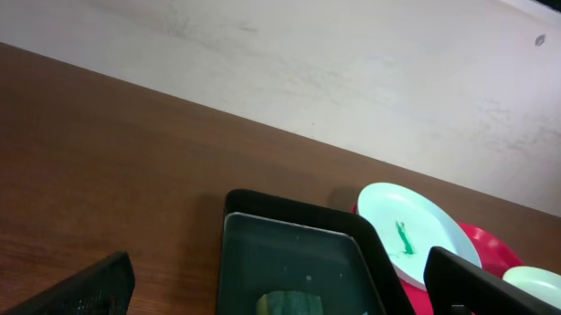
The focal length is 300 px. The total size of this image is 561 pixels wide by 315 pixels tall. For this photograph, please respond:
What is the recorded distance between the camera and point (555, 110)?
636mm

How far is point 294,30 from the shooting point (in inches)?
21.48

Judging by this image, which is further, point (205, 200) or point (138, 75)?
point (138, 75)

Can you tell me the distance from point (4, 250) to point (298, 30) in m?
0.505

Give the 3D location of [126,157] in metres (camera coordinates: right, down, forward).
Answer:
(-0.201, 0.000, 0.386)

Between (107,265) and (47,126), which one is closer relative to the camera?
(107,265)

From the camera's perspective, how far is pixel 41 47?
0.545 metres

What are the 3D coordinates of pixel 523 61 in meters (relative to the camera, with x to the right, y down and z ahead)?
(0.485, -0.191, 0.584)

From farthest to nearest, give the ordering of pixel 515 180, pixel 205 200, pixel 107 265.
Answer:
pixel 515 180 > pixel 205 200 > pixel 107 265

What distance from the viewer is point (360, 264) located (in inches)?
13.82

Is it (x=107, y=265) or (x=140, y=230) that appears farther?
(x=140, y=230)

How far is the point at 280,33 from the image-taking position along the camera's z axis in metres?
0.548

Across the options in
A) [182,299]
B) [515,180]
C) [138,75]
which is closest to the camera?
[182,299]

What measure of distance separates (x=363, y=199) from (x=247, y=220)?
18.5 cm

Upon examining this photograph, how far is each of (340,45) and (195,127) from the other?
308mm

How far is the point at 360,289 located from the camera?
12.59 inches

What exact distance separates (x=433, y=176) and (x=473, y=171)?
0.098 metres

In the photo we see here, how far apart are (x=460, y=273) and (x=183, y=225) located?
0.292m

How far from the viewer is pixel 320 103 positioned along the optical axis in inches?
24.26

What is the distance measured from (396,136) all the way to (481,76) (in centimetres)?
20.1

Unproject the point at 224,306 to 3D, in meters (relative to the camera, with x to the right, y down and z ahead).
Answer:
(-0.048, 0.128, 0.252)

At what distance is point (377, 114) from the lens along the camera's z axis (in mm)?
631

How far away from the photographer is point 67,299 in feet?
0.219
